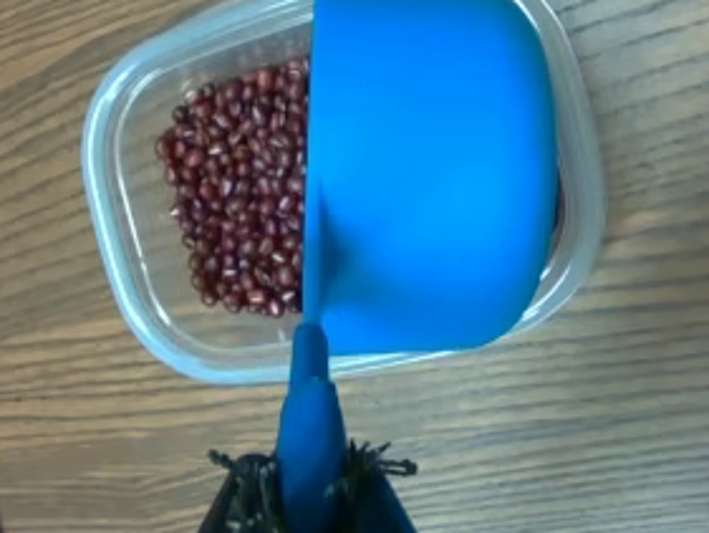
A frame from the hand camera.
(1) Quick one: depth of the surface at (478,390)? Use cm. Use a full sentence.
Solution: From where the picture was taken, the surface at (478,390) is about 32.0 cm away.
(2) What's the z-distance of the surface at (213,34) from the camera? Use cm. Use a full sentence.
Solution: The camera sees the surface at (213,34) at a depth of 25.0 cm.
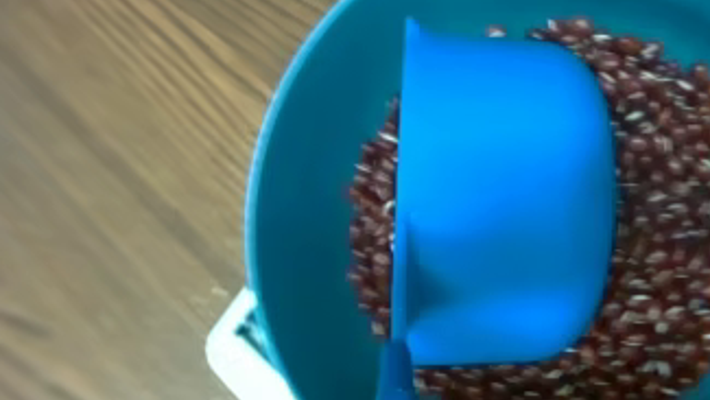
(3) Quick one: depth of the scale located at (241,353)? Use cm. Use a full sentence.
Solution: From where the picture was taken, the scale located at (241,353) is about 29.9 cm away.
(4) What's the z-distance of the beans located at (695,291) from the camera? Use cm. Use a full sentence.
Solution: The camera sees the beans located at (695,291) at a depth of 20.6 cm.
